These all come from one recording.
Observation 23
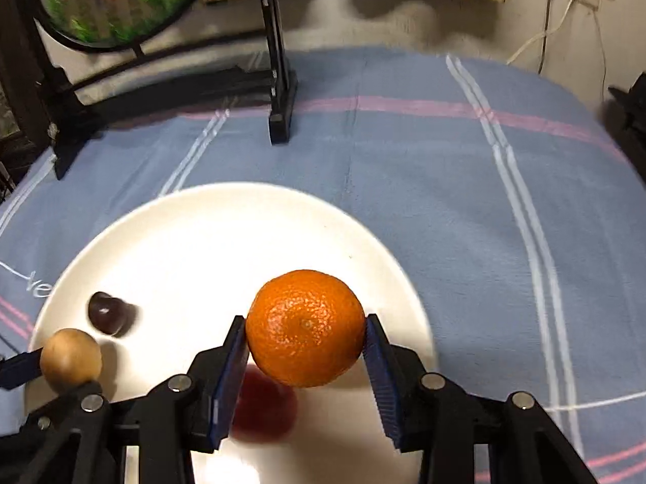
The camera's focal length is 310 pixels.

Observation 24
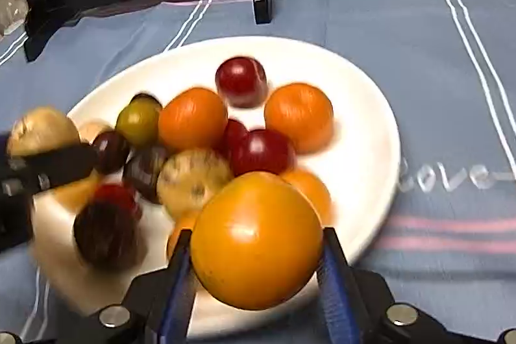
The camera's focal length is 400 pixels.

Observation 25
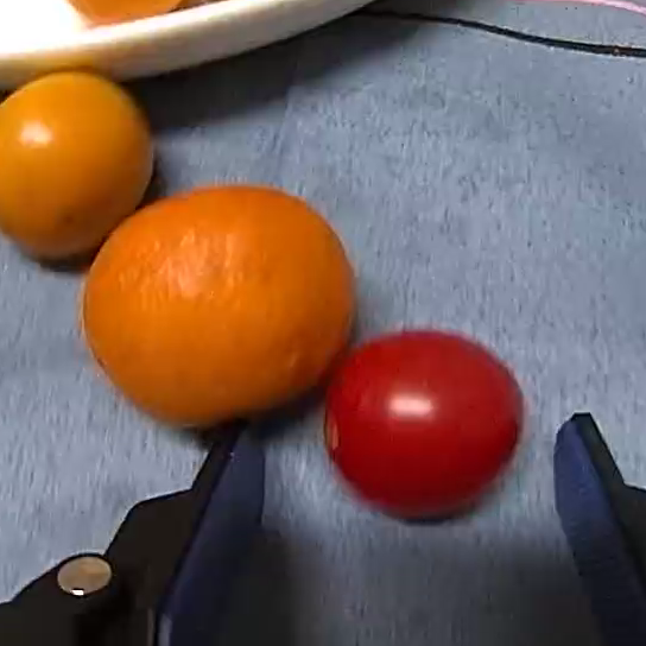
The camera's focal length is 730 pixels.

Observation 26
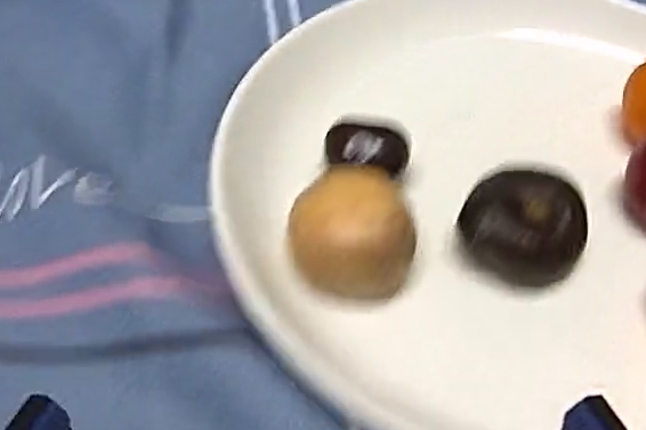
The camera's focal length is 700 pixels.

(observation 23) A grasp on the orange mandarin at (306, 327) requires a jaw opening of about 1.7 inches.
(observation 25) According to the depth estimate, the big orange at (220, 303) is 3.9 inches from the camera.
